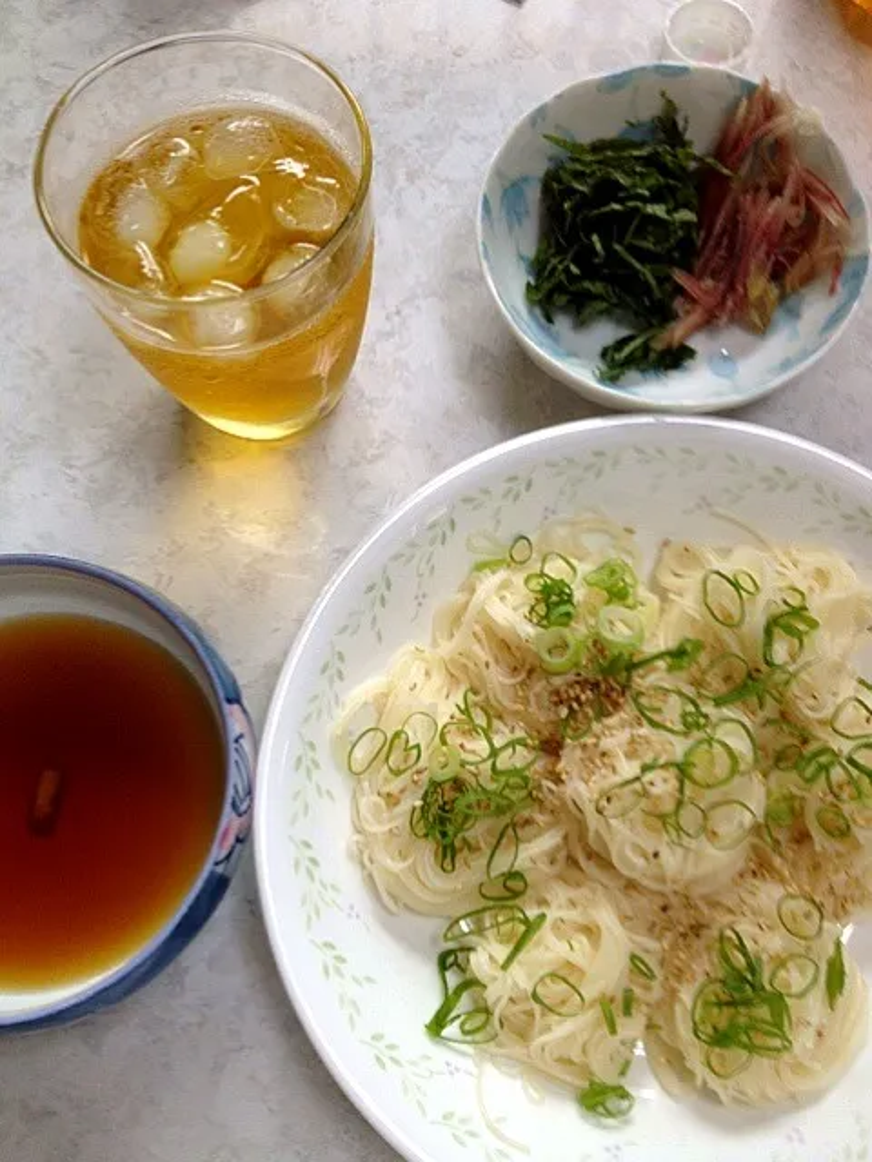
> Taking 0.2 metres as the threshold, is the amber tea at (x=235, y=264) beyond it from the camera? (Y/N)
Y
> Taking 0.2 metres as the threshold, is the drinking glass beyond it from the camera? (Y/N)
Y
> Taking 0.2 metres as the threshold, is the clear glass rim at (x=204, y=39) beyond it from the camera? (Y/N)
Y
> Taking 0.2 metres as the threshold, is the spot at pixel (x=0, y=930) beyond it from the camera? (Y/N)
Y
> Taking 0.7 metres as the threshold, is the spot at pixel (x=331, y=926) beyond it from the camera? (Y/N)
N
> Taking 0.2 metres as the threshold, is the spot at pixel (x=576, y=57) beyond it from the camera? (Y/N)
Y
> Can you estimate how far the clear glass rim at (x=204, y=39) is from the amber tea at (x=235, y=264)? (in m) A rough figure will do.
~0.06 metres
> How far does the camera sit from the spot at pixel (x=807, y=665)? (in m) A rough figure will do.
~0.45 metres
